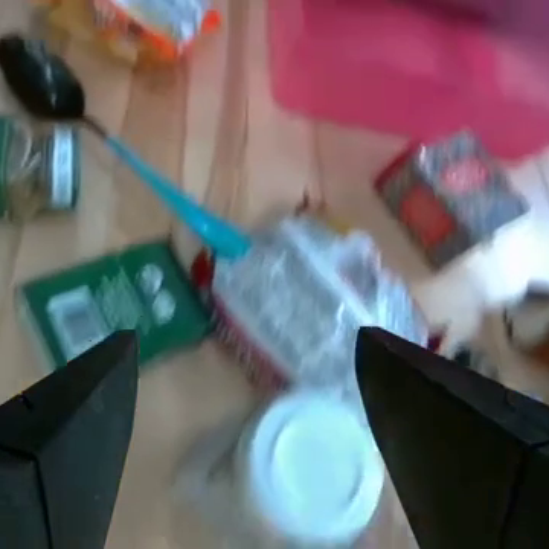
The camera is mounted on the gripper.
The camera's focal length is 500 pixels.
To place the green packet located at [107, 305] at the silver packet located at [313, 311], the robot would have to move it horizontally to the right in the image.
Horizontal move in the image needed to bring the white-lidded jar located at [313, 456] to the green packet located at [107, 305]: left.
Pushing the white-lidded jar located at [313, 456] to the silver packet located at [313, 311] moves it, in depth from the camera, farther
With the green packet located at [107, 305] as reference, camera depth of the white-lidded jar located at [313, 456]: closer.
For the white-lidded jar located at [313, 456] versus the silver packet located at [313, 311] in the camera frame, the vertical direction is down.
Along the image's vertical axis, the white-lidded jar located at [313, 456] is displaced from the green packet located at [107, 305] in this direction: down.
